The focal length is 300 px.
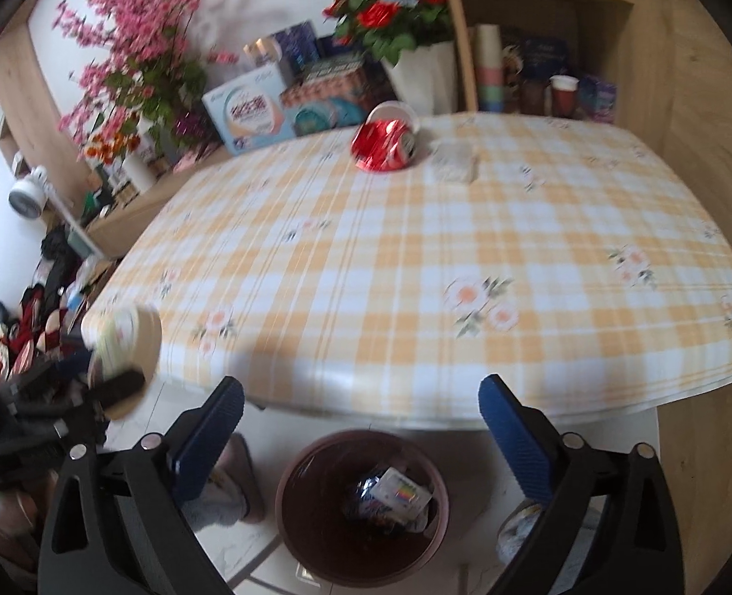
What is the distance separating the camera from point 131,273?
0.469 meters

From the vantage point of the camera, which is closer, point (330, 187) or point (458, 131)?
point (330, 187)

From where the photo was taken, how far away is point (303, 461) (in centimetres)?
41.8

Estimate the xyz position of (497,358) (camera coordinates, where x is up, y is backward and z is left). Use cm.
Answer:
(-4.8, -21.5, -10.3)

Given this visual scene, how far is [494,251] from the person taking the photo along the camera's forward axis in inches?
11.06

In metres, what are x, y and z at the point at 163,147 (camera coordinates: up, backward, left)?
(0.641, -0.939, 0.863)

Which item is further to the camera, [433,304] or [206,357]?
[206,357]

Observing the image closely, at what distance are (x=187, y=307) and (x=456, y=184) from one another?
1.292ft

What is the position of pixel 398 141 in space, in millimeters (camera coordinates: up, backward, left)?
(220, -381, -46)

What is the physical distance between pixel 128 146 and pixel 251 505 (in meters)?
1.356

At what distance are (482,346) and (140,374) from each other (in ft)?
0.800

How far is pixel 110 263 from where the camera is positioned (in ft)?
2.768

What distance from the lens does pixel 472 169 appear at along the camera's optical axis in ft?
1.252

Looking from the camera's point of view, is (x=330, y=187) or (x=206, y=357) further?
(x=330, y=187)

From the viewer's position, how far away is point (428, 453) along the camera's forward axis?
60.7 cm

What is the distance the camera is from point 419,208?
13.78 inches

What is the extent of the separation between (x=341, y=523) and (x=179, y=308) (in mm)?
523

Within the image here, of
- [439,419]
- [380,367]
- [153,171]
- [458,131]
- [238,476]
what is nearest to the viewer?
[439,419]

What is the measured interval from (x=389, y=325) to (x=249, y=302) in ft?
0.542

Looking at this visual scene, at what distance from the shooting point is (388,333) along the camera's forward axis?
25.4cm

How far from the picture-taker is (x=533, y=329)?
0.221m

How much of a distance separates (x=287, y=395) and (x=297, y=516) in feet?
1.048

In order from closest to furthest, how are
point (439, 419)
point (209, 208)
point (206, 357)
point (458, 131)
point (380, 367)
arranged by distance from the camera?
1. point (439, 419)
2. point (380, 367)
3. point (206, 357)
4. point (458, 131)
5. point (209, 208)
